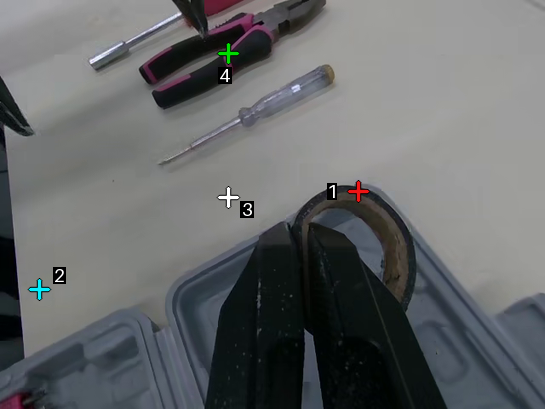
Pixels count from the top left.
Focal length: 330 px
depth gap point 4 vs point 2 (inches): 1.6
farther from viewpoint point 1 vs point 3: point 3
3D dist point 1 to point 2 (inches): 7.8
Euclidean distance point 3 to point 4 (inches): 4.3
